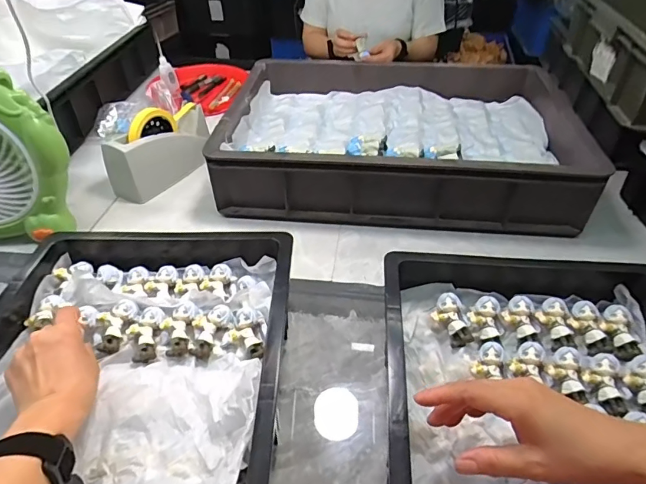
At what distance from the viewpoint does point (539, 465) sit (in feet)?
0.97

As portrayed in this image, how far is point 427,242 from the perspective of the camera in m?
0.62

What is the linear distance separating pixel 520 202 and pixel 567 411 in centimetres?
33.1

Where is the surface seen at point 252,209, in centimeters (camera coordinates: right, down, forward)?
(-10.8, -5.0, 67.0)

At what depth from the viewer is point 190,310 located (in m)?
0.48

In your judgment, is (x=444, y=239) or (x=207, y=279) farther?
(x=444, y=239)

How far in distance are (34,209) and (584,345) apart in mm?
695

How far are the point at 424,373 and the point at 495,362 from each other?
0.07m

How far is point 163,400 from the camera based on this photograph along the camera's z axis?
40.7cm

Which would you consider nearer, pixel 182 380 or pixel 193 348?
pixel 182 380

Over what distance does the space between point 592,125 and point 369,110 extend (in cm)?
35.6

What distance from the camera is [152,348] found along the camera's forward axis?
1.500ft

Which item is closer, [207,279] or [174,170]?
[207,279]

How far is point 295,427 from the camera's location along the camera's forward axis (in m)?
0.44

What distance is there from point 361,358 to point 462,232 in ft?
0.83

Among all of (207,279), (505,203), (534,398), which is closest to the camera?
(534,398)

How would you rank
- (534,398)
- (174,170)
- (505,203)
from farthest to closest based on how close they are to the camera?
1. (174,170)
2. (505,203)
3. (534,398)

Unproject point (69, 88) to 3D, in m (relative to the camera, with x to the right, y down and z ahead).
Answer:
(-0.445, -0.270, 0.772)

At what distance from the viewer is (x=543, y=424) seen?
30.1 centimetres

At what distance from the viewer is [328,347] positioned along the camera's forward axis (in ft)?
1.68

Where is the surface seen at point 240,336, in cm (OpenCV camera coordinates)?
(-8.8, 10.1, 46.7)

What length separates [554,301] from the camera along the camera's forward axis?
46.5 cm

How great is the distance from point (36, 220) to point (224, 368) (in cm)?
36.7
